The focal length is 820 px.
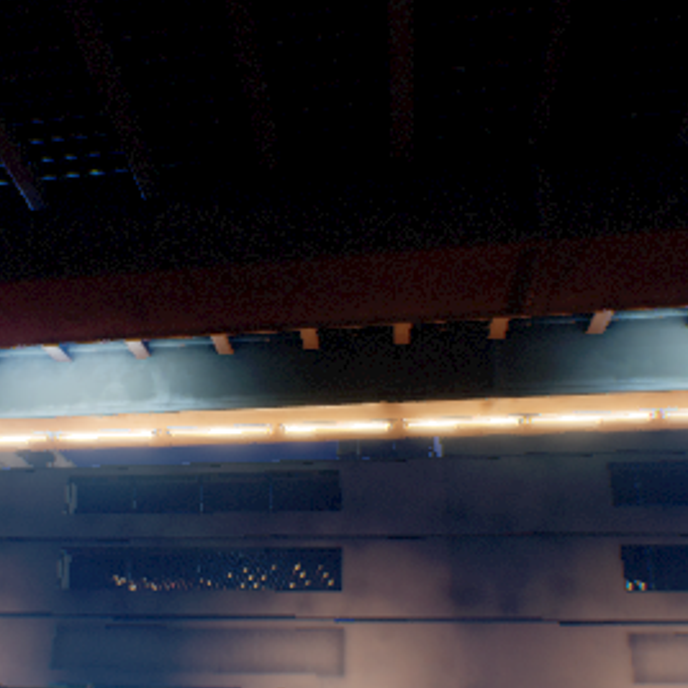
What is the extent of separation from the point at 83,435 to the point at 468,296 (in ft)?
30.3

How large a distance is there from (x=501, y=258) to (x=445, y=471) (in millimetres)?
21358

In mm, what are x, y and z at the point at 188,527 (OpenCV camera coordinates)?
(-6159, 7298, 31386)

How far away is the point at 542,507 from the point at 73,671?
60.9 feet

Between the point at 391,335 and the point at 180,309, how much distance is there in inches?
217

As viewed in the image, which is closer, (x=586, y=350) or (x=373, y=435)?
(x=586, y=350)

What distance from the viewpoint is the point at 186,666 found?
29382 mm

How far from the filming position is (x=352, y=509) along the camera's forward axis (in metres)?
31.4

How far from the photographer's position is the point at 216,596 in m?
30.2

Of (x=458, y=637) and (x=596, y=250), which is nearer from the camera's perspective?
(x=596, y=250)

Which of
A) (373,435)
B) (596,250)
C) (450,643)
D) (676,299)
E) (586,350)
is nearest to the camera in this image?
(596,250)

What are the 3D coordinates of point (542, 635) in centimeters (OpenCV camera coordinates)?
(671, 1017, 2914)

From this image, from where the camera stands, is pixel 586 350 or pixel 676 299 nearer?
pixel 676 299

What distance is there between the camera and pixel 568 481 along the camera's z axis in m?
31.4

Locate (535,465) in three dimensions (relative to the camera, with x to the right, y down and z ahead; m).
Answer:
(6.89, 4.66, 31.75)

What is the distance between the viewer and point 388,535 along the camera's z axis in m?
30.9

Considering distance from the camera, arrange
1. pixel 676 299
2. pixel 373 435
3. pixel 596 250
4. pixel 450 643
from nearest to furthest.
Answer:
pixel 596 250 → pixel 676 299 → pixel 373 435 → pixel 450 643

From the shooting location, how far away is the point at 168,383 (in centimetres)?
1652

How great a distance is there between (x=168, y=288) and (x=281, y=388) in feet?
16.5

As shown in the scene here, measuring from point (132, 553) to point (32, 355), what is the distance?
1736cm

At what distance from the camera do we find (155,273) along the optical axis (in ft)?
37.3

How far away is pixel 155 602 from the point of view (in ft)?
99.0

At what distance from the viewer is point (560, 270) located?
464 inches
